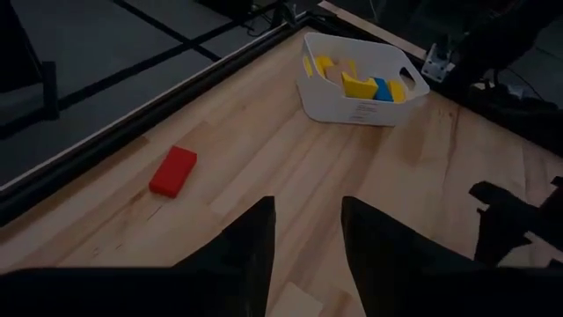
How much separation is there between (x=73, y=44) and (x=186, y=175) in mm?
1974

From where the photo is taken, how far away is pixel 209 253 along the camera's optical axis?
0.210ft

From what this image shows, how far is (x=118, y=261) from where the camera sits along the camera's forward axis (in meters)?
0.270

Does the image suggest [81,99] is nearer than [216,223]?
No

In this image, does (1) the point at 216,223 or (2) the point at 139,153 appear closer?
(1) the point at 216,223

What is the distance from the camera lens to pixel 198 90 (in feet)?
1.419

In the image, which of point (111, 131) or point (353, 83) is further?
point (353, 83)

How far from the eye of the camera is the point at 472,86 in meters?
0.627

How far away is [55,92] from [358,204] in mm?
1843

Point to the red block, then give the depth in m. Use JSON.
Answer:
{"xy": [172, 170], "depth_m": 0.329}

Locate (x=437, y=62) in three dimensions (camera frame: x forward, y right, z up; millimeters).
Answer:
(661, 361, 232)

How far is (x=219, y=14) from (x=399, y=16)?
5.743ft

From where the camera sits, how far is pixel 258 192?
0.356 metres

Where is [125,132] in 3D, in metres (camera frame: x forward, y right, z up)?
(0.346, -0.193, 0.035)

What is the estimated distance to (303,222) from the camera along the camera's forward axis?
0.345m

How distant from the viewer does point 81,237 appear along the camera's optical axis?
0.276 metres

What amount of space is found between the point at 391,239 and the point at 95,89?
186.9 cm

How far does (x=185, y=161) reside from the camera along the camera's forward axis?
0.341 meters
